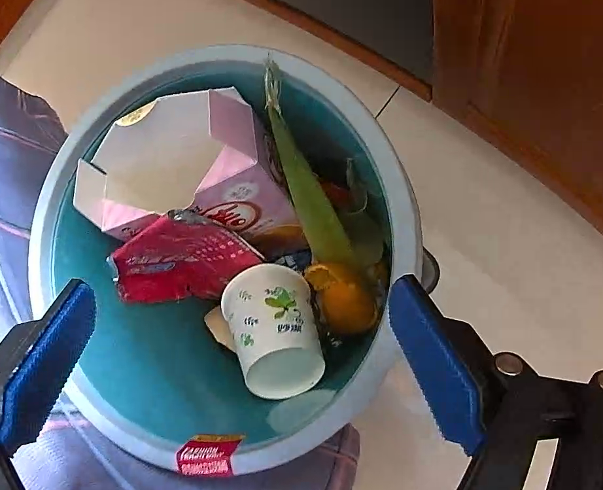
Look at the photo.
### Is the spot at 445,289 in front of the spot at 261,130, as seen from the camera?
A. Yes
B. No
B

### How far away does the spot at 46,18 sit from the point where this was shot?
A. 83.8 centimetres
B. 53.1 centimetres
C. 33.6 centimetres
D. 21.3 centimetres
A

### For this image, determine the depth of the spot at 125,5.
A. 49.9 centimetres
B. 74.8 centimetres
B

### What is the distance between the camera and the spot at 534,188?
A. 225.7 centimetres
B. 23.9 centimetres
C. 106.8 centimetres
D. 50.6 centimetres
D

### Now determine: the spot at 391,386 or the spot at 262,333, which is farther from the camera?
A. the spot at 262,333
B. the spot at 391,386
B

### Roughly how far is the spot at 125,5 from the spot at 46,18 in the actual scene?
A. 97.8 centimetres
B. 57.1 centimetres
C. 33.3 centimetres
C

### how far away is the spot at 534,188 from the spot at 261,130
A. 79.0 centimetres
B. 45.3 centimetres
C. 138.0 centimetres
B

